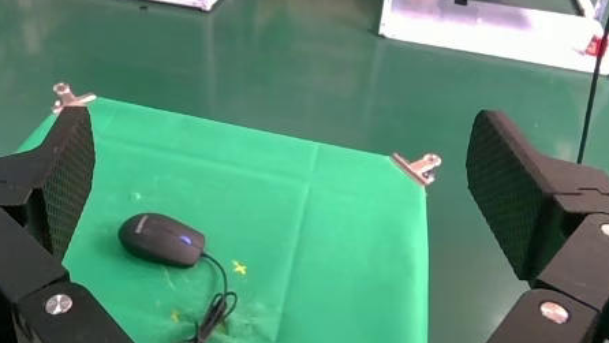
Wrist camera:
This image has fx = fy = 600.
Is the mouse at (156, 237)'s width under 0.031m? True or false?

false

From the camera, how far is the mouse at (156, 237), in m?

0.710

